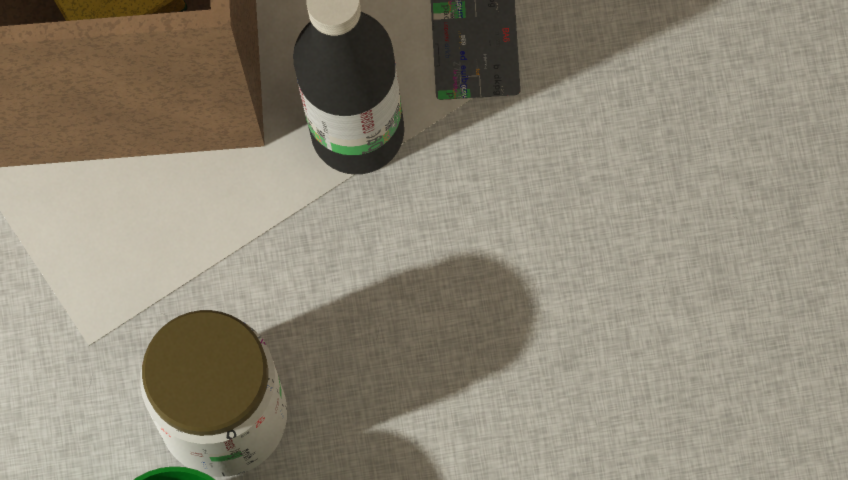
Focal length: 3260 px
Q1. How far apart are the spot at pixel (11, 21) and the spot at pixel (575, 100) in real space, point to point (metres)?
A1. 0.4

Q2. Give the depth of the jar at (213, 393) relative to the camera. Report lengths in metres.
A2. 1.9

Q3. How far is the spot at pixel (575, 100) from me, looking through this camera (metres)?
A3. 2.1

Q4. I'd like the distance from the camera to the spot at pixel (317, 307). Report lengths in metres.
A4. 2.0

